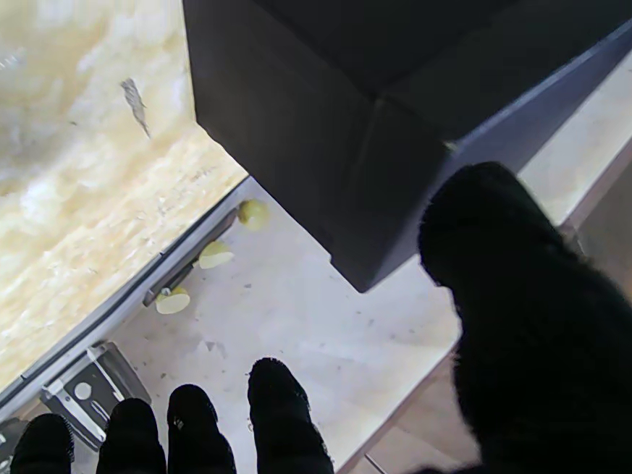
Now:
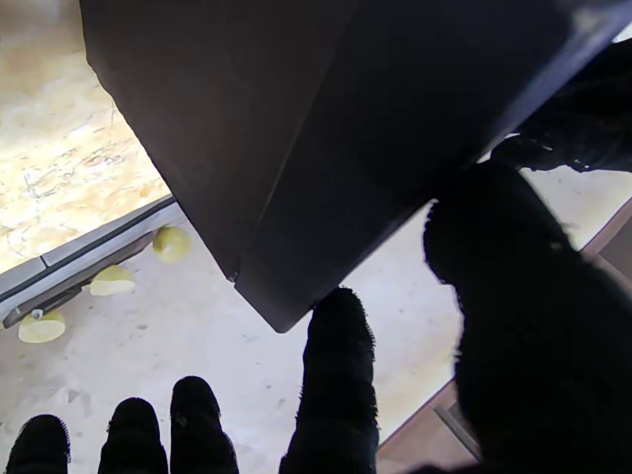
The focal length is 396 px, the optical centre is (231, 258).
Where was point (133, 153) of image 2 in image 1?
[222, 161]
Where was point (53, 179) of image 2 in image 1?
[173, 198]
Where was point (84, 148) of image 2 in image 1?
[191, 172]
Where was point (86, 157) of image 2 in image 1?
[192, 176]
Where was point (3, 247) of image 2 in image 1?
[142, 252]
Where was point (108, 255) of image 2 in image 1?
[206, 235]
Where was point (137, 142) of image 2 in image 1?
[224, 153]
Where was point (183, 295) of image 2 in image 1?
[273, 255]
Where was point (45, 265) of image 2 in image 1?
[161, 254]
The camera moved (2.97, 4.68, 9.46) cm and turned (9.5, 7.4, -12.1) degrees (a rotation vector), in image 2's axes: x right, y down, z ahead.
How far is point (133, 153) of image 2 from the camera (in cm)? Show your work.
Match in image 1: (222, 161)
Lens distortion: small
Without the rotation = (222, 161) rotated by (-9.5, -7.4, 12.1) degrees = (185, 223)
Disparity in y = 223 - 153 = 70 px
Pixels from centre = 223 - 258 = -35 px
Depth = (focal length * move down - pixels from centre * move ahead) / disparity = (396 * 4.68 - (-35) * 9.46) / 70 = (1853.28 - (-331.1)) / 70 = 2184.38 / 70 = 31.2 cm
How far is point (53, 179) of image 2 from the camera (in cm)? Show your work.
Match in image 1: (173, 198)
Lens distortion: small
Without the rotation = (173, 198) rotated by (-9.5, -7.4, 12.1) degrees = (128, 247)
Disparity in x = 128 - 53 = 75 px
Pixels from centre = 128 - 231 = -103 px
Depth = (focal length * move right - pixels from centre * move ahead) / disparity = (396 * 2.97 - (-103) * 9.46) / 75 = (1176.12 - (-974.38)) / 75 = 2150.5 / 75 = 28.7 cm
